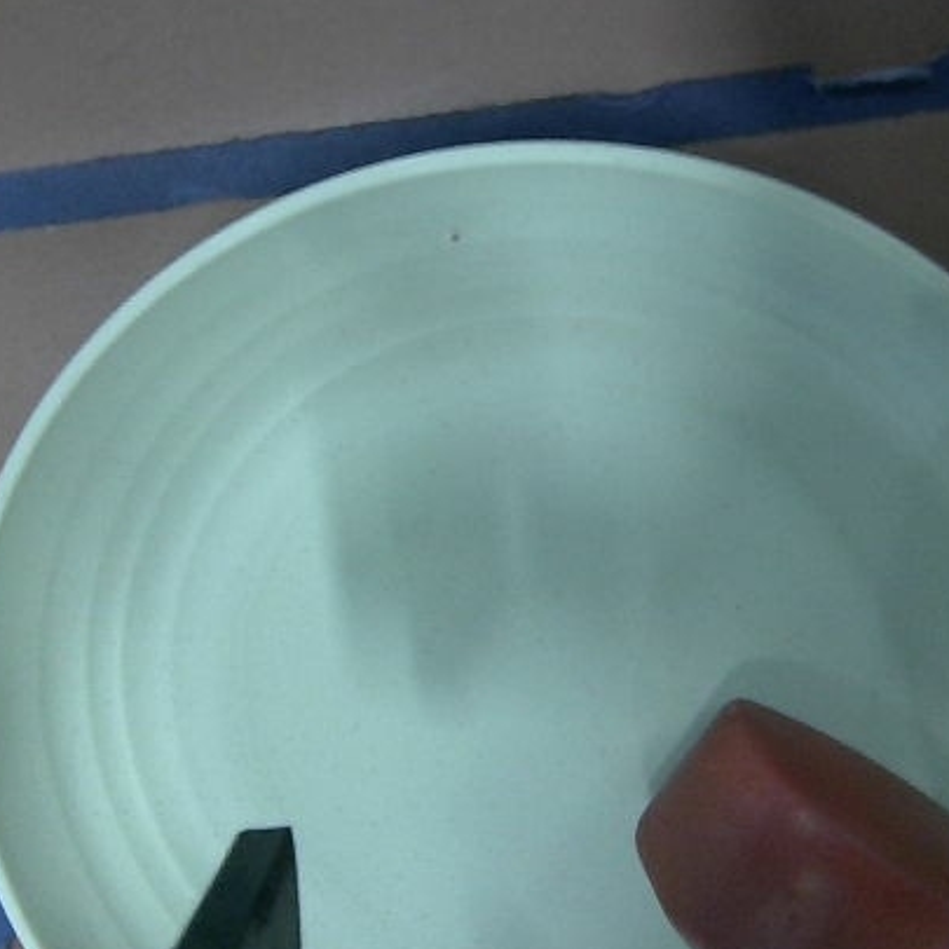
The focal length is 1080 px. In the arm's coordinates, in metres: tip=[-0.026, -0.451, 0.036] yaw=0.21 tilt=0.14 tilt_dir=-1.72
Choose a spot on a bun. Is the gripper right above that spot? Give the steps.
Bun: at (811, 884)
Spot straight below the gripper: (613, 719)
Gap right in the picture ≈ 0.031 m
Gap up in the picture ≈ -0.014 m
Picture right, in the arm's axes = (cos(yaw), sin(yaw)) = (cos(0.21), sin(0.21)) = (0.978, 0.208)
Picture up, in the arm's axes = (-sin(yaw), cos(yaw)) = (-0.208, 0.978)
Move = gap right · picture right + gap up · picture up = 0.031 · (0.978, 0.208) + (-0.014) · (-0.208, 0.978) = (0.033, -0.007) m
New position = tip + move = (-0.026, -0.451) + (0.033, -0.007) = (0.007, -0.458) m
Length of the move = √(0.033² + (-0.007)²) = 0.034 m
Lined up (within 0.02 m)? 0.034 ≥ 0.02, so no
